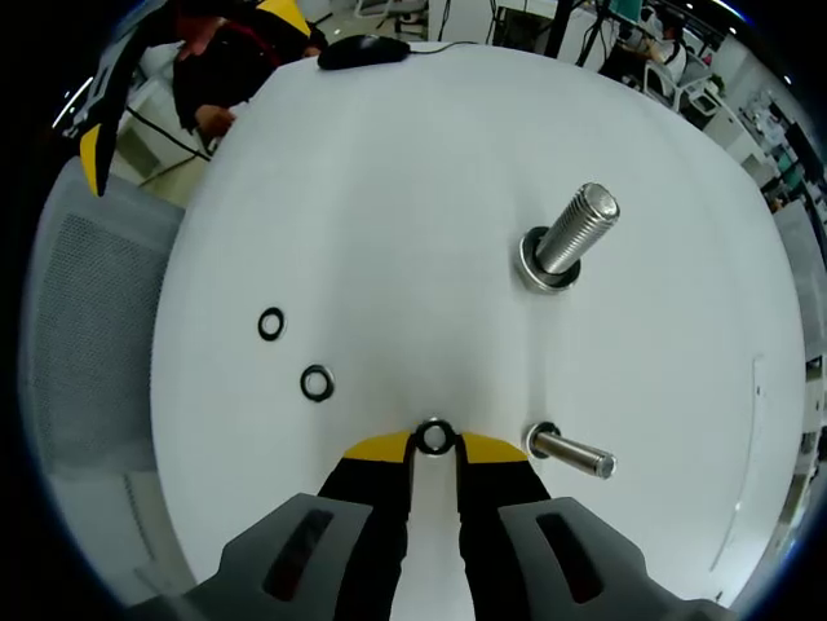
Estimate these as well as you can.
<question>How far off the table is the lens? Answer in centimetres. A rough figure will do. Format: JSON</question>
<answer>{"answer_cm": 13}</answer>
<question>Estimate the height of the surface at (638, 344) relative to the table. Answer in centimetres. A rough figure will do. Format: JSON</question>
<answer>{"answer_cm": 0}</answer>
